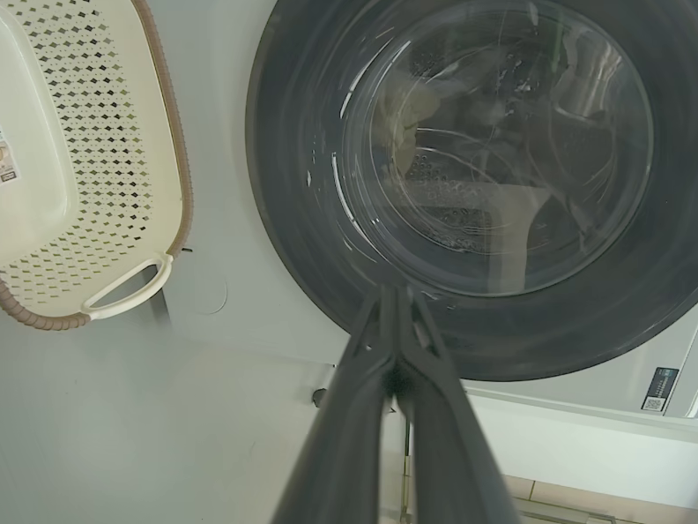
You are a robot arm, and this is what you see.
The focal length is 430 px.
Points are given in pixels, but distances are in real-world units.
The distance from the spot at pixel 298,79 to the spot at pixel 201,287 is 30.2 cm.
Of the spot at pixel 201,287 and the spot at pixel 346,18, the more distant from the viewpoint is the spot at pixel 201,287.
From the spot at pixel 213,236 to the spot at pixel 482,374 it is 35.0 cm.
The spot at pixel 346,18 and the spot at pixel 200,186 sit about 24.9 cm from each other.
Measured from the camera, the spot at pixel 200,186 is 50.2 cm away.
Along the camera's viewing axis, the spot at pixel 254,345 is 59.2 cm out.
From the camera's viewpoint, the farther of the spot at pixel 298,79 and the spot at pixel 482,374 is the spot at pixel 482,374.
